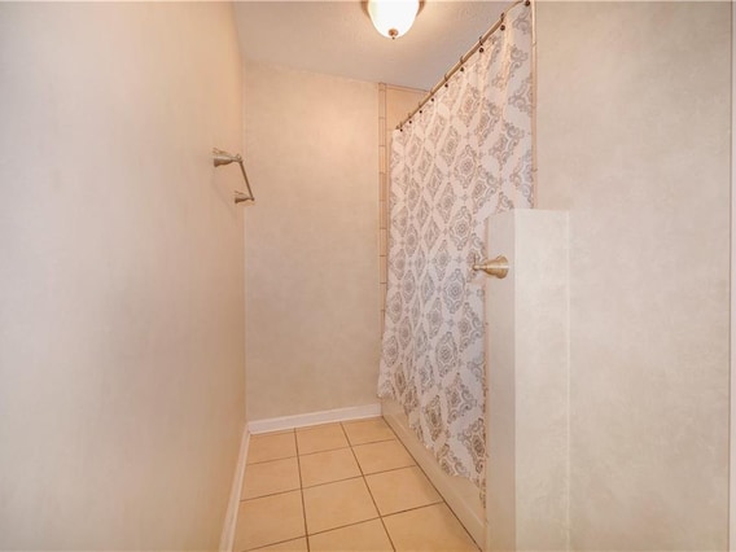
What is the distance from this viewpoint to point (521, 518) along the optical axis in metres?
0.78

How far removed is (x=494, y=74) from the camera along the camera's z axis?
1041 mm

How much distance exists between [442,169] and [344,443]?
1.64m

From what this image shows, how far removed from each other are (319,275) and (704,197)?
1.83 metres

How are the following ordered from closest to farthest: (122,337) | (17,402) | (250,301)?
(17,402), (122,337), (250,301)

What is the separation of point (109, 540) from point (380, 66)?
2.30 metres

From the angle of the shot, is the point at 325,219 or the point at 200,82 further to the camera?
the point at 325,219

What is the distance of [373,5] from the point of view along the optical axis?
4.44 feet

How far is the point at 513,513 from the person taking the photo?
0.79m

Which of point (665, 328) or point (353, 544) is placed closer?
point (665, 328)

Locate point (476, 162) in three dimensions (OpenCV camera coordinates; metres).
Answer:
(0.42, -0.44, 1.16)

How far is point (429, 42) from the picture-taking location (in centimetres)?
171

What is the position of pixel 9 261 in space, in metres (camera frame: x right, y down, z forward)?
(-0.33, -0.01, 0.30)

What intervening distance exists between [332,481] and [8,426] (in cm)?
153

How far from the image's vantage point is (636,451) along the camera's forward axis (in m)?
0.62

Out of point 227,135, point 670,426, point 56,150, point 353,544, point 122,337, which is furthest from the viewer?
point 227,135

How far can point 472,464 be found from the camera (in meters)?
1.12

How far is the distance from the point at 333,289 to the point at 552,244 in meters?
1.53

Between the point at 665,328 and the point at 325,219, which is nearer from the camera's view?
the point at 665,328

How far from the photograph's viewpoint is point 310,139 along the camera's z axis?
2.03 meters

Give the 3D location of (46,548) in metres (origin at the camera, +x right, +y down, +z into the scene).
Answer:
(-0.32, 0.27, 0.32)

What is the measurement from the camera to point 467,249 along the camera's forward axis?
3.99ft

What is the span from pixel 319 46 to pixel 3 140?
6.21 ft
